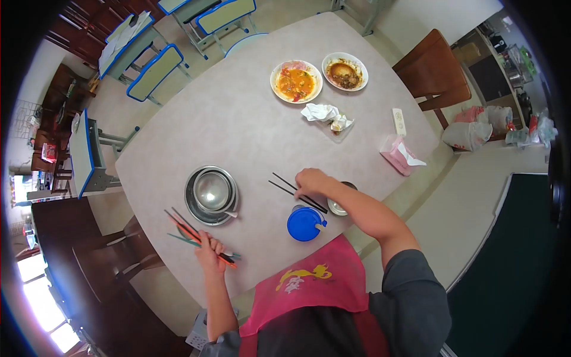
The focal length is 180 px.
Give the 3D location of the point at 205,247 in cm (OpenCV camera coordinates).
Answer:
(-20.6, 16.9, 42.0)

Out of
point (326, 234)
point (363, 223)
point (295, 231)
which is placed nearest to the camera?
point (363, 223)

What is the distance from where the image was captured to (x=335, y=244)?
2.023 ft

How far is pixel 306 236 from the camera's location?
46.3 centimetres

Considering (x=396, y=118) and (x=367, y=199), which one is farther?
(x=396, y=118)

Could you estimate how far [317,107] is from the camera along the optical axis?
58.7 centimetres

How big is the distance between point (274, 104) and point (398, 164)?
0.52m

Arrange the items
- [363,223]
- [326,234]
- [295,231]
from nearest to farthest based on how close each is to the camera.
1. [363,223]
2. [295,231]
3. [326,234]

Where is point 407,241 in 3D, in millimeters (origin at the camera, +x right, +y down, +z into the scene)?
(250, 122, 301)

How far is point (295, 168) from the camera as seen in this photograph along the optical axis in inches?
25.30

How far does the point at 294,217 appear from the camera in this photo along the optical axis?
1.489 ft

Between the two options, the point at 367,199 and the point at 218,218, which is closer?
the point at 367,199

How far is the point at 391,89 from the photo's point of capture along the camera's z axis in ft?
2.04

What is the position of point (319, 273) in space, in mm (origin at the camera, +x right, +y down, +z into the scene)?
(84, 230, 414)

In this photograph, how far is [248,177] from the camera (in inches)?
25.29

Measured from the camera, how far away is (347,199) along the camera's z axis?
44.4 centimetres

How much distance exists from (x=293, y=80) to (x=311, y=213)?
496 mm

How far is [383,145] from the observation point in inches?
24.83

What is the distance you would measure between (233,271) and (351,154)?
63.6cm

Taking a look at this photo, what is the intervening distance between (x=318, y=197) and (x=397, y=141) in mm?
362

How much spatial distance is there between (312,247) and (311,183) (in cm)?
28.4

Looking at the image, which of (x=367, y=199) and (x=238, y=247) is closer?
(x=367, y=199)

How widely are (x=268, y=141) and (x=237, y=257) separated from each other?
406 millimetres
